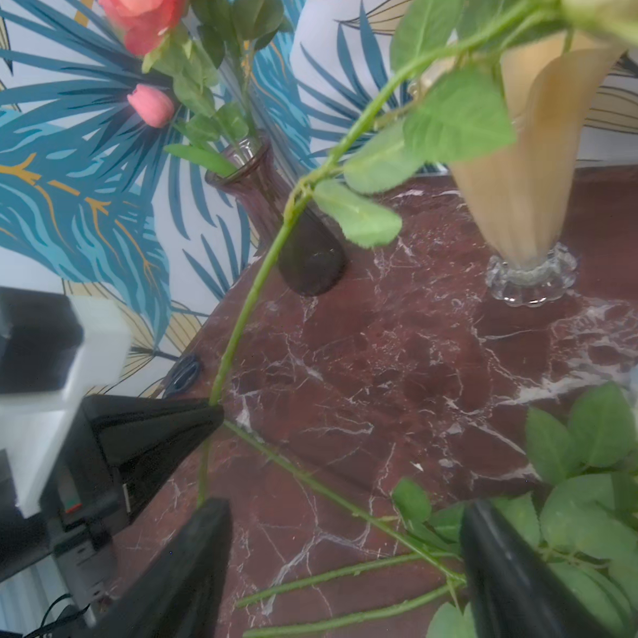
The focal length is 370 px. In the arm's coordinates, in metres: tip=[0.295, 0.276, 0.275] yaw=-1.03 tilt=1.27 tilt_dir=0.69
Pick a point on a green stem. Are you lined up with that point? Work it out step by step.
Green stem: at (390, 562)
Spot straight below the gripper: (501, 628)
Error right in the image ≈ -0.081 m
Error up in the image ≈ 0.044 m
Image right, in the arm's axes = (cos(yaw), sin(yaw)) = (cos(-1.03), sin(-1.03)) = (0.515, -0.857)
Image up, in the arm's axes = (-sin(yaw), cos(yaw)) = (0.857, 0.515)
Move = error right · image right + error up · image up = -0.081 · (0.515, -0.857) + 0.044 · (0.857, 0.515) = (-0.004, 0.092) m
Goal = tip + move = (0.295, 0.276) + (-0.004, 0.092) = (0.291, 0.368) m
Length of the move = √((-0.004)² + 0.092²) = 0.092 m
Lined up (within 0.02 m)? 0.092 ≥ 0.02, so no
